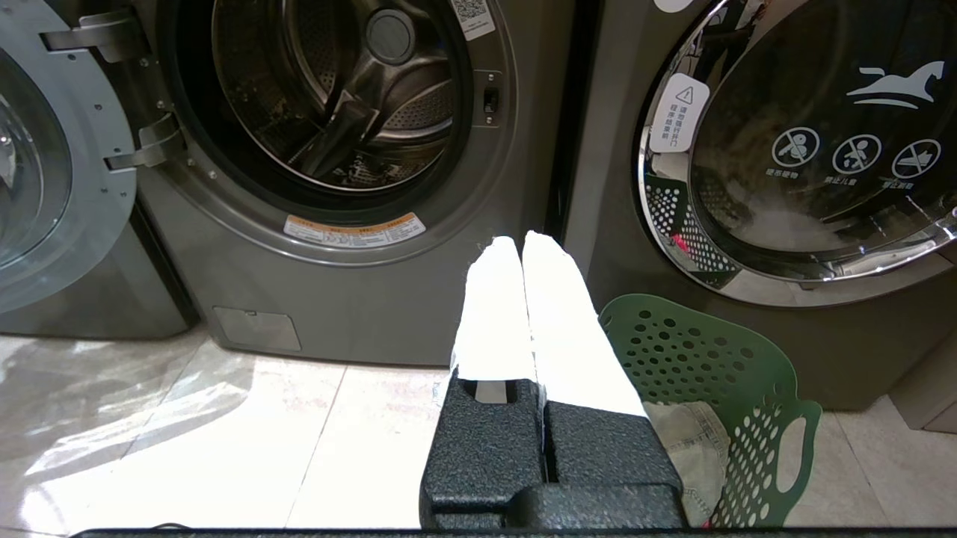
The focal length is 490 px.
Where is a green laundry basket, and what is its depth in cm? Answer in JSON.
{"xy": [696, 359], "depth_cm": 79.3}
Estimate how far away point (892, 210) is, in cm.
68.3
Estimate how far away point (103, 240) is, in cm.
73.2
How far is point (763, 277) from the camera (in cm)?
75.2
